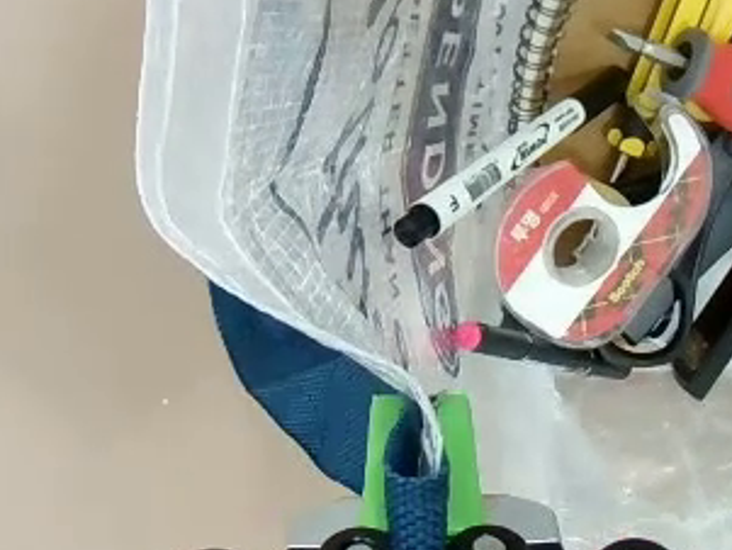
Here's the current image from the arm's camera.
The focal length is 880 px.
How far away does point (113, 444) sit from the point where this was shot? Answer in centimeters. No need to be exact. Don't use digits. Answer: forty centimetres
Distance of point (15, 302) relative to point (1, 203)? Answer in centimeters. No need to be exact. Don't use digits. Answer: five centimetres
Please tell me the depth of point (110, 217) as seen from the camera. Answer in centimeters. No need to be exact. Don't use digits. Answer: thirty-six centimetres
